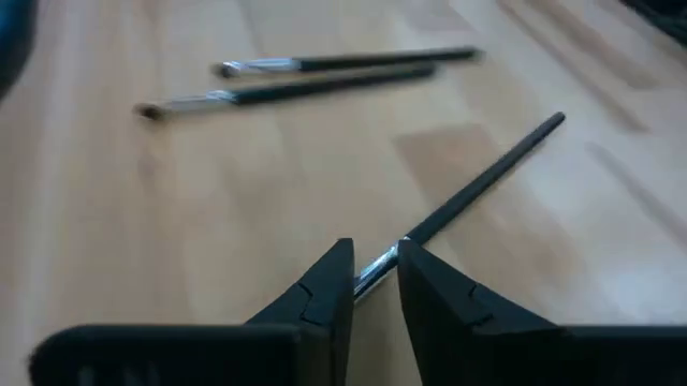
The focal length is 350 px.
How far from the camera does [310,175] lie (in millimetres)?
134

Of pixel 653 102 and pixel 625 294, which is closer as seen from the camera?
pixel 625 294

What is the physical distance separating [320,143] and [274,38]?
0.076m

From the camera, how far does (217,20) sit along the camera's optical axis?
0.604 ft

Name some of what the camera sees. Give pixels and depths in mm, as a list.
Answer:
- slim makeup brush [471,192]: 138 mm

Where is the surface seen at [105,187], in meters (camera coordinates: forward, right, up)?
(0.121, -0.084, 0.003)

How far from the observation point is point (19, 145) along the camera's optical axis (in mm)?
126

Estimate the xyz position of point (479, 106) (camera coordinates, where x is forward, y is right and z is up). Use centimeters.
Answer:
(17.1, 6.6, 4.4)

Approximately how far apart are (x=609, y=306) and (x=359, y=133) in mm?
112

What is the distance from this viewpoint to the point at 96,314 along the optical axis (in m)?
0.098

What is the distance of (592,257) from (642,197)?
0.047 meters

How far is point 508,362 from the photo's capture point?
1.90 inches

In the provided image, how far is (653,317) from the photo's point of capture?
118 millimetres

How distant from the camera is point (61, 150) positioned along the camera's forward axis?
127mm

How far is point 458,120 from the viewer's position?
16.3 centimetres

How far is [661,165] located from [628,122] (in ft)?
0.093

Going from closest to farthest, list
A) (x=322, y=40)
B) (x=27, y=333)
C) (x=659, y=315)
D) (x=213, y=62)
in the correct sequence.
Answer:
(x=27, y=333) < (x=659, y=315) < (x=213, y=62) < (x=322, y=40)

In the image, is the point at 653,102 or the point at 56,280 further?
the point at 653,102
